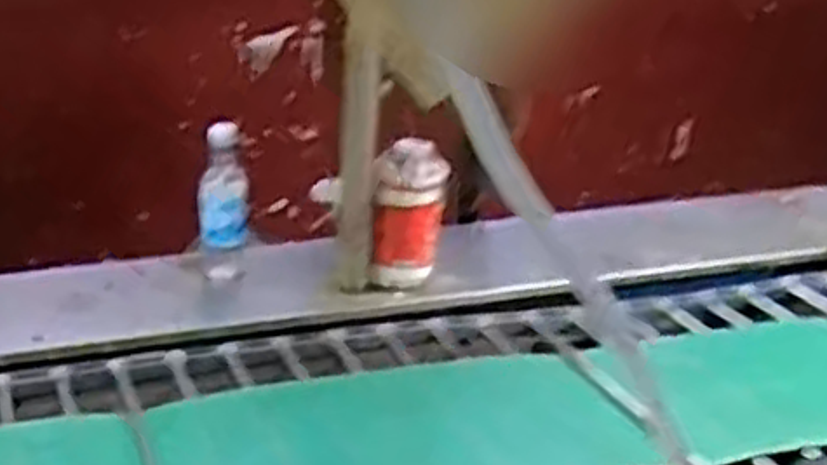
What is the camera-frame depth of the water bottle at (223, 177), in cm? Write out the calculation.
Edge pixels: (223, 120), (223, 250)
Real size parallel to the image plane ≈ 17.8 cm
Apparent size = 250 − 120 = 130 px
Focal length ≈ 1120 px
Depth = focal length × real size / apparent size = 1120 × 17.8 / 130 = 153.4 cm
